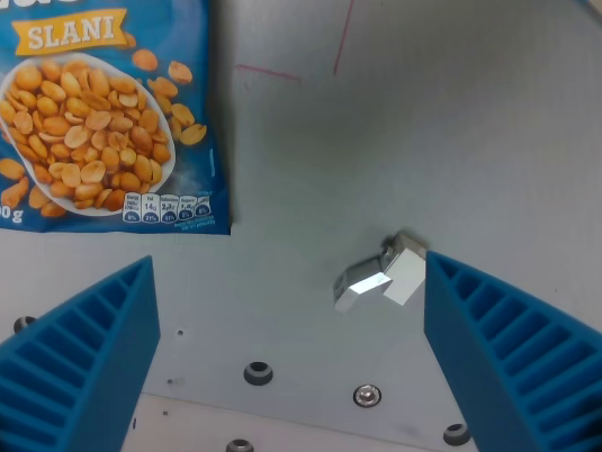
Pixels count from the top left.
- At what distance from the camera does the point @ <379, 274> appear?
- 36.9 cm
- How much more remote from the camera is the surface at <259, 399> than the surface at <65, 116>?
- 10.0 cm
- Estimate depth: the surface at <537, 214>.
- 38.0 cm
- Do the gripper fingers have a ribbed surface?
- Yes, they do.
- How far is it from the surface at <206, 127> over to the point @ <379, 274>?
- 12.4 cm
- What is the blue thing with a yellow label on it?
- It is a packet of peanuts.
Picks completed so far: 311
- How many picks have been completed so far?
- So far, 311 picks have been completed.
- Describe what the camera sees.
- A grey surface is seen from above, with a blue snack packet at the upper left and a small shiny metallic and white item right of centre. Two ribbed blue gripper fingers reach in from the lower corners. There are thin red lines near the top and several round holes or fittings along the bottom.
